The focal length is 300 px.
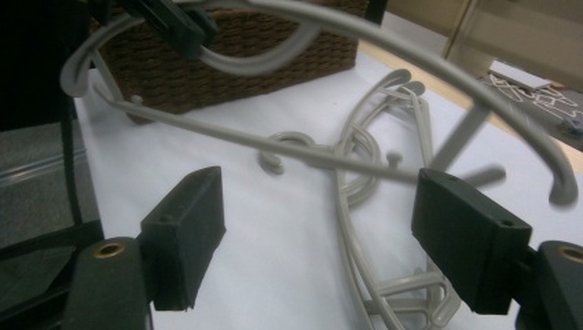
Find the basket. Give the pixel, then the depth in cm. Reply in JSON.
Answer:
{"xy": [293, 76], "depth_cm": 46.8}

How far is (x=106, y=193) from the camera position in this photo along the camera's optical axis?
0.299 meters

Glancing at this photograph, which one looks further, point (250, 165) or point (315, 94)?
point (315, 94)

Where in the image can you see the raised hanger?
(428, 65)

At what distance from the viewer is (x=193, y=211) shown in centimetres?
7.5

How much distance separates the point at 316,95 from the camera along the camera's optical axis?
0.462 m

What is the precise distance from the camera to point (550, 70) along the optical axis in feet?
4.455

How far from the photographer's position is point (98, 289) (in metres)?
0.054

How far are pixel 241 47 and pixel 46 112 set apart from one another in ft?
3.886

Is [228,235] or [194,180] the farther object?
[228,235]

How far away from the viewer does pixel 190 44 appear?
201 millimetres

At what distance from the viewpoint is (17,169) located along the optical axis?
1128 mm

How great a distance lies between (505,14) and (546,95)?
2.883 ft

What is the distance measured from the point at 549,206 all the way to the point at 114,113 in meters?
0.533

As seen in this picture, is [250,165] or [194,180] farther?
[250,165]

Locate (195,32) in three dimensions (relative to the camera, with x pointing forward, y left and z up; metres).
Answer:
(0.198, 0.063, 0.089)

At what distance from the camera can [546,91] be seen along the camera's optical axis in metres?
1.978

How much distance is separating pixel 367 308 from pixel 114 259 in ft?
0.677

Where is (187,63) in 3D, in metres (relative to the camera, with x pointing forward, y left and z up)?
(0.366, 0.126, 0.126)
